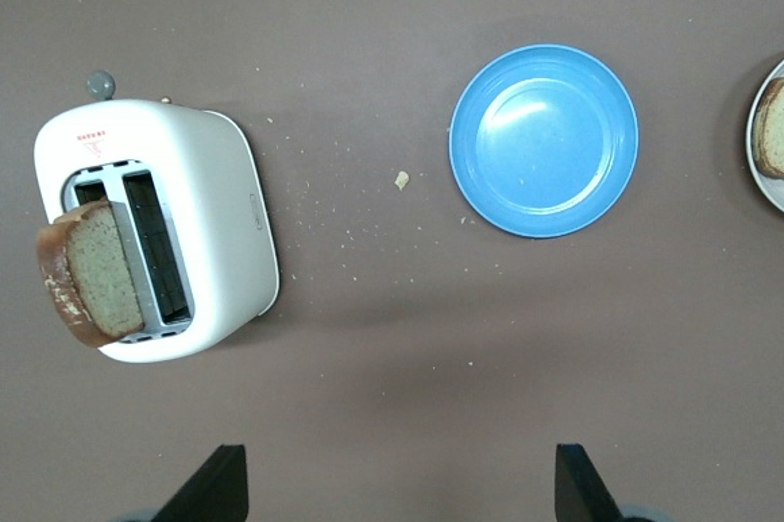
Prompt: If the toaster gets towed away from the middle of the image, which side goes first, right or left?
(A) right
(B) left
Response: B

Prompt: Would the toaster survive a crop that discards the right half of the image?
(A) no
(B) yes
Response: B

